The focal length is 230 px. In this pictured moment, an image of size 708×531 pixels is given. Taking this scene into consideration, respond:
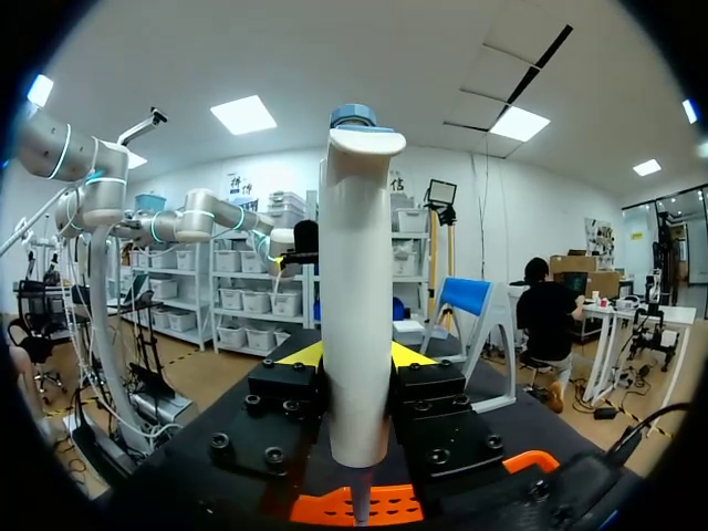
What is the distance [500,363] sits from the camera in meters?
2.038

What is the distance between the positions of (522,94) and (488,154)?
1358mm

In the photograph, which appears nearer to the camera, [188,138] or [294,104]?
[294,104]

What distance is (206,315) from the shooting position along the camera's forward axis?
2457 millimetres

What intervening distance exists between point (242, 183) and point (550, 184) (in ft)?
15.364

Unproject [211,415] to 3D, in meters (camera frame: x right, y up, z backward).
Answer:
(-0.289, -0.310, -0.312)

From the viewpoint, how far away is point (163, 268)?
228.9cm

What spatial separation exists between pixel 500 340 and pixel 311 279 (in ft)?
8.324

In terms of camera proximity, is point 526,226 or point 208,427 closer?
point 208,427

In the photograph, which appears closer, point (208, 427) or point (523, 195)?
point (208, 427)

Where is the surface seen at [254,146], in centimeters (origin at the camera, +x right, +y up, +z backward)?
(-140.0, 151.0, -267.9)

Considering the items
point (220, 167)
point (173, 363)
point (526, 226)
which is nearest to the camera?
point (173, 363)

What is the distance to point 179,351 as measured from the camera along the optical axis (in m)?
2.013

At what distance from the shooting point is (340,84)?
64.93 inches

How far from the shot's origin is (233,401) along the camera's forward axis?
38.6 cm

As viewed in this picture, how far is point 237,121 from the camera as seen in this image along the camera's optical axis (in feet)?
6.508

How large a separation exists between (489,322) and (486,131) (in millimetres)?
2731

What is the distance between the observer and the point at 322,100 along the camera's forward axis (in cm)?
187.7

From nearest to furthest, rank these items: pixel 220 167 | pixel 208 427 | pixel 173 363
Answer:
pixel 208 427
pixel 173 363
pixel 220 167

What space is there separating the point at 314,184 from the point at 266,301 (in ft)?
5.016

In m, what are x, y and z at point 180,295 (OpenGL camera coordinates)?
(-2.702, -0.573, -2.766)

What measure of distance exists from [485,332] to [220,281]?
10.386 ft

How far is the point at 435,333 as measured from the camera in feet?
2.868
